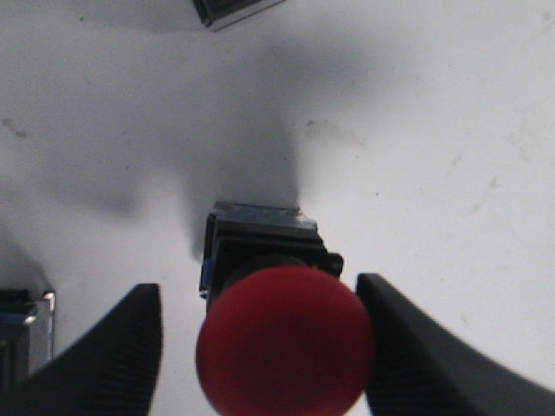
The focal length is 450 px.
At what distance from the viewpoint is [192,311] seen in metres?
0.182

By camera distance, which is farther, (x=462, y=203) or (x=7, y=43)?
(x=462, y=203)

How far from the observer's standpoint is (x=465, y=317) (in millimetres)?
195

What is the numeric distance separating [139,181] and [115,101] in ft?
0.097

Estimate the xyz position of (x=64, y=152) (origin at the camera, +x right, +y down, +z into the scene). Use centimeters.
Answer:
(-7.6, -2.0, 16.2)

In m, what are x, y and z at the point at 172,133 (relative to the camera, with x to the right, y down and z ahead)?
(-0.038, -0.027, 0.164)

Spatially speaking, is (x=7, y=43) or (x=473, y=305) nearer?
(x=7, y=43)

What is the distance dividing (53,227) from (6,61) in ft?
0.195

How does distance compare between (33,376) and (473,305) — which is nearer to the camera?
(33,376)

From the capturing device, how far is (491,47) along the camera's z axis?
170 millimetres

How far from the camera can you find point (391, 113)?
0.564 feet

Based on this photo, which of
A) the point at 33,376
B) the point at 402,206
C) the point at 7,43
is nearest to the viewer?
the point at 33,376

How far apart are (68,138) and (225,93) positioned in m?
0.058

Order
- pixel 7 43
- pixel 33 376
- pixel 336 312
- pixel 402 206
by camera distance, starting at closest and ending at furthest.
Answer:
pixel 33 376, pixel 336 312, pixel 7 43, pixel 402 206

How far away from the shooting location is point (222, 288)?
12.3 centimetres

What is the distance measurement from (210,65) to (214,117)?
0.018m

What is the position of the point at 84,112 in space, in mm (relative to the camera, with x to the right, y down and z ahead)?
(-68, -34, 159)

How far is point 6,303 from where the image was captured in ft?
0.498

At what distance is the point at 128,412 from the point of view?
0.288 feet

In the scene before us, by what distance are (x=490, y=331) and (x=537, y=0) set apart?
13.3 cm

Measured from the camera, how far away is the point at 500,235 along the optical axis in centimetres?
18.9

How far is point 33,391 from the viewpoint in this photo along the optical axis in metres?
0.069

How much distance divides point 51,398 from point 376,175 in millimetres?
137
